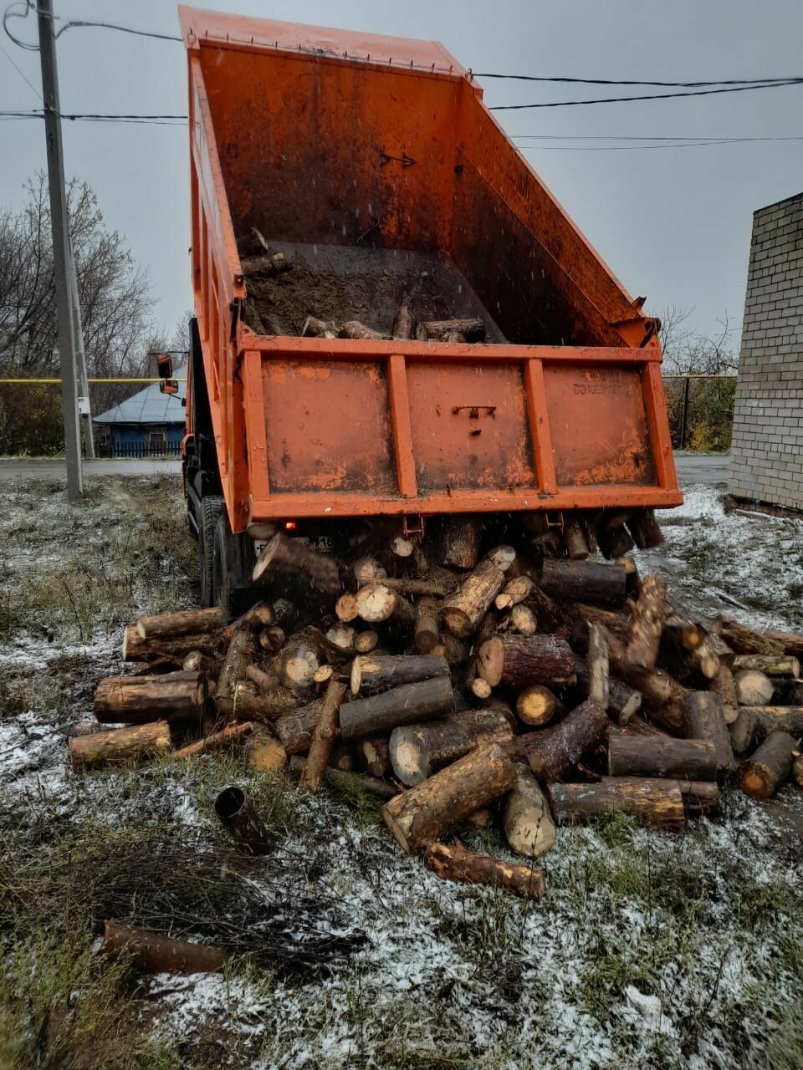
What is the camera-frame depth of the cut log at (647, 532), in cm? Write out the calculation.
Opposite edges: (637, 510), (652, 548)
Physical span across the line of sight ≈ 23.9 cm
Span in pixels = √((652 - 637)² + (548 - 510)²) = 41 px
Focal length ≈ 710 px
Distance from the camera = focal length × physical span / span in pixels = 710 × 23.9 / 41 = 413.9 cm
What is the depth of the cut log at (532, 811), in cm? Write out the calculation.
Opposite edges: (517, 768), (543, 855)
Physical span across the line of sight ≈ 36.2 cm
Span in pixels = √((543 - 517)² + (855 - 768)²) = 91 px
Distance from the camera = focal length × physical span / span in pixels = 710 × 36.2 / 91 = 282.4 cm
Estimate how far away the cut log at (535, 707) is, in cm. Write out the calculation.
Opposite edges: (515, 707), (560, 707)
Physical span across the line of sight ≈ 21.3 cm
Span in pixels = 560 - 515 = 45 px
Distance from the camera = focal length × physical span / span in pixels = 710 × 21.3 / 45 = 336.1 cm
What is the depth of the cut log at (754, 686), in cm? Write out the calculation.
Opposite edges: (735, 688), (774, 688)
Physical span across the line of sight ≈ 21.2 cm
Span in pixels = 774 - 735 = 39 px
Distance from the camera = focal length × physical span / span in pixels = 710 × 21.2 / 39 = 385.9 cm
